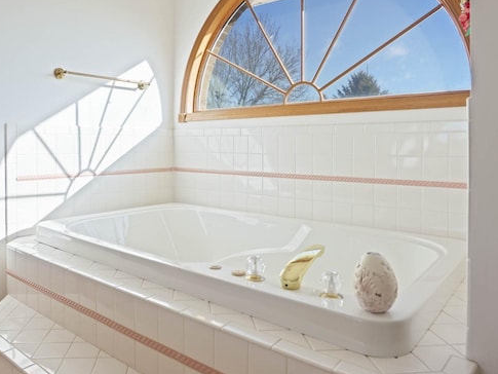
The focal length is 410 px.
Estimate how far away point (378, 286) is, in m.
1.138
